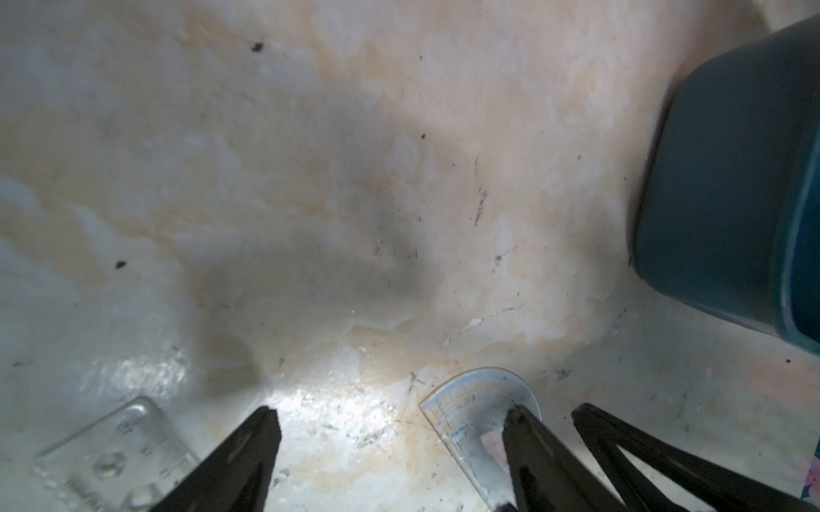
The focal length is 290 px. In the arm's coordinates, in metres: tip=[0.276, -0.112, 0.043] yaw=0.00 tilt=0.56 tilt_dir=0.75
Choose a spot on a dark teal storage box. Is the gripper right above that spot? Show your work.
Dark teal storage box: at (727, 228)
Where the gripper would land: (364, 372)
Offset right in the image: about 0.172 m
Offset up in the image: about 0.058 m
Image right, in the arm's axes = (cos(yaw), sin(yaw)) = (cos(0.00), sin(0.00)) = (1.000, 0.000)
Image up, in the arm's axes = (-sin(yaw), cos(yaw)) = (0.000, 1.000)
Move = offset right * image right + offset up * image up = 0.172 * (1.000, 0.000) + 0.058 * (0.000, 1.000) = (0.172, 0.058) m
New position = tip + move = (0.276, -0.112) + (0.172, 0.058) = (0.448, -0.054) m
Length of the move = sqrt(0.172^2 + 0.058^2) = 0.182 m
Lined up (within 0.02 m)? 0.182 >= 0.02, so no
